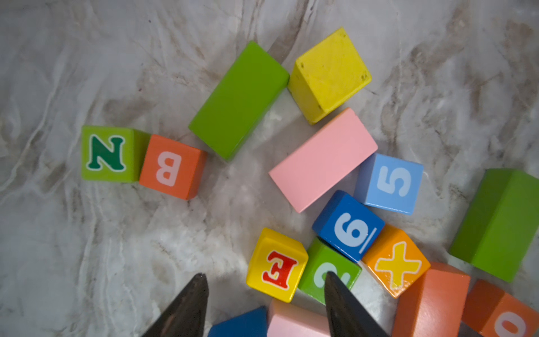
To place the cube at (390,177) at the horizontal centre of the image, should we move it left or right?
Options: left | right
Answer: left
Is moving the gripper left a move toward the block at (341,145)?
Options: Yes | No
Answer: No
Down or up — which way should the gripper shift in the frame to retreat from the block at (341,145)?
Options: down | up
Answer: down
